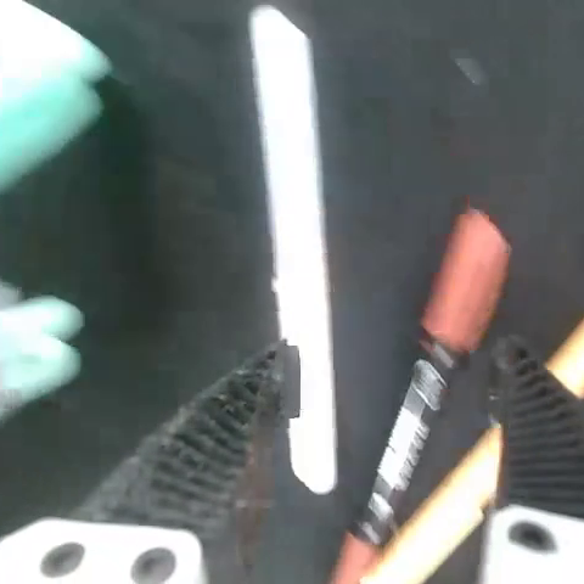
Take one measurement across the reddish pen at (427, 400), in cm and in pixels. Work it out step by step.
Physical span ≈ 12.6 cm
Edges: (372, 558), (490, 222)
Apparent span = sqrt((490 - 372)^2 + (558 - 222)^2) = 356 px
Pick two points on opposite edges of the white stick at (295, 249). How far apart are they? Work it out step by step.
Physical span ≈ 1.8 cm
Edges: (272, 252), (326, 247)
Apparent span = sqrt((326 - 272)^2 + (252 - 247)^2) = 54 px
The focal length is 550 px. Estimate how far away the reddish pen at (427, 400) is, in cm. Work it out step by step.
Depth = focal length * physical span / apparent span = 550 * 12.6 / 356 = 19.5 cm
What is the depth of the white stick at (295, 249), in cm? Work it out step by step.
Depth = focal length * physical span / apparent span = 550 * 1.8 / 54 = 18.3 cm
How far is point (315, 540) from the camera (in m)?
0.198
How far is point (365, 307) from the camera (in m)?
0.188
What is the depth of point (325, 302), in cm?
18.7
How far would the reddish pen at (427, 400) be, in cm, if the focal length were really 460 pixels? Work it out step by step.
Depth = focal length * physical span / apparent span = 460 * 12.6 / 356 = 16.3 cm
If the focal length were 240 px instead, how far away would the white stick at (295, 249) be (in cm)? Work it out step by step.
Depth = focal length * physical span / apparent span = 240 * 1.8 / 54 = 8.0 cm
